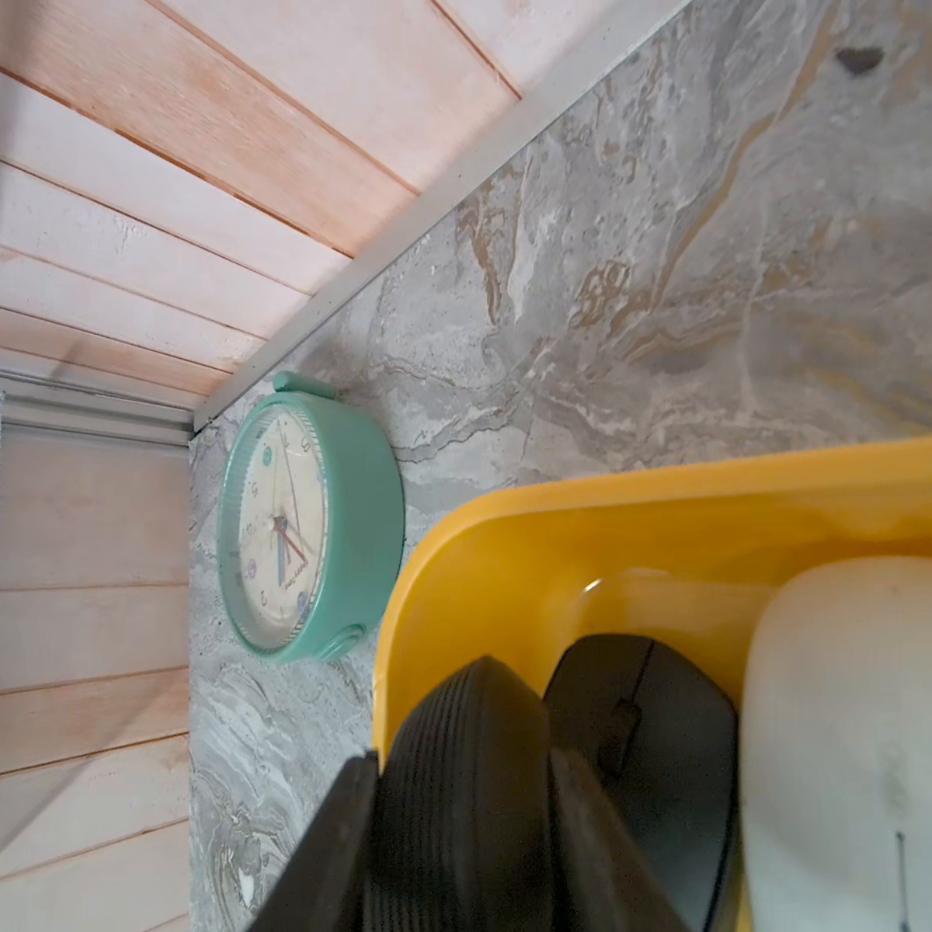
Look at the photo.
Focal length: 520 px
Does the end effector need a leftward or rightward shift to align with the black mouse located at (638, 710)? right
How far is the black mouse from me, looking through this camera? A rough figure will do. 13 cm
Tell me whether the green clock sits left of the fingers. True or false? true
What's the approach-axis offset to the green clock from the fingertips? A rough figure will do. 15 cm
